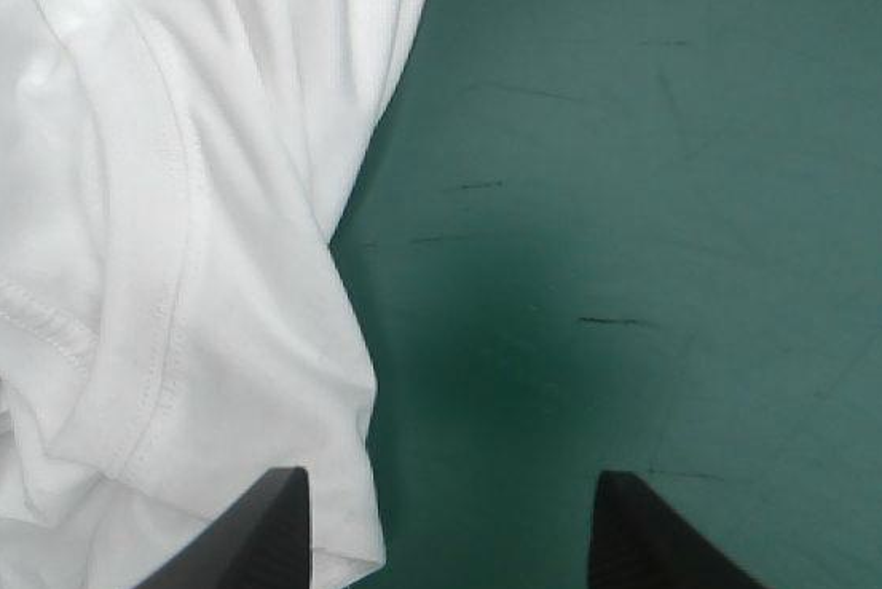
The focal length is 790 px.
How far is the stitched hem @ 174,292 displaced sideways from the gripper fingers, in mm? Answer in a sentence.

I'd say 72 mm left.

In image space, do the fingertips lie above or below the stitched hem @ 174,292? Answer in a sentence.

In the frame, the fingertips are below the stitched hem @ 174,292.

